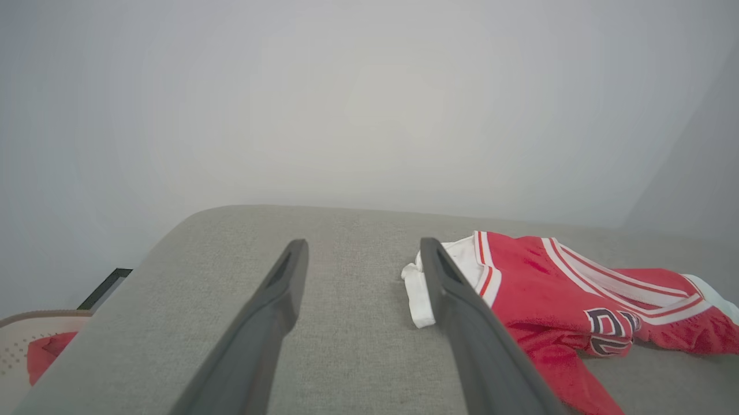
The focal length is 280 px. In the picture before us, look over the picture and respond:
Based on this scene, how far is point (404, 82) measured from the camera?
529mm

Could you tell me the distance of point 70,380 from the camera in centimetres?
22.6

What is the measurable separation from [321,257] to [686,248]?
558 mm

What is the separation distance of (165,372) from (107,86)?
551 millimetres

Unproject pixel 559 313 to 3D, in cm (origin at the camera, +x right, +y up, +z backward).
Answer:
(15.6, -9.2, -22.8)

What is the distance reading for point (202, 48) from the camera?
1.593 feet

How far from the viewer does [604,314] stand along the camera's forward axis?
219 mm

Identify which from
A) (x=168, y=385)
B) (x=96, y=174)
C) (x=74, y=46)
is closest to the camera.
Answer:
(x=168, y=385)

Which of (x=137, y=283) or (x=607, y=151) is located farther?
(x=607, y=151)

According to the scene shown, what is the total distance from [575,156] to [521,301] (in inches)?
21.30

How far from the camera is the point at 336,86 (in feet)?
1.737

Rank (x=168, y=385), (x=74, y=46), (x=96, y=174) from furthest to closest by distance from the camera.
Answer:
(x=96, y=174)
(x=74, y=46)
(x=168, y=385)

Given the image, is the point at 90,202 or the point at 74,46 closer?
the point at 74,46

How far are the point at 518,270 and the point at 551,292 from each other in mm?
46

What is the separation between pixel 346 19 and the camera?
0.470 metres

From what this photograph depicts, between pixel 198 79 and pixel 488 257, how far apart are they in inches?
22.07

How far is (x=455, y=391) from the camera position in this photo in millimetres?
232

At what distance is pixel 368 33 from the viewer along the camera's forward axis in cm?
48.3

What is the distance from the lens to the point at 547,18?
1.576 feet

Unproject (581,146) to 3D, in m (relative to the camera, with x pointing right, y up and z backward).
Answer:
(0.468, 0.121, -0.614)

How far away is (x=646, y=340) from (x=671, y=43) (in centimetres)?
58.2

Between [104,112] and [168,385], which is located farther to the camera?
[104,112]

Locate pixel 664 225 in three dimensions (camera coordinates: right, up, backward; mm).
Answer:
(787, -65, -720)
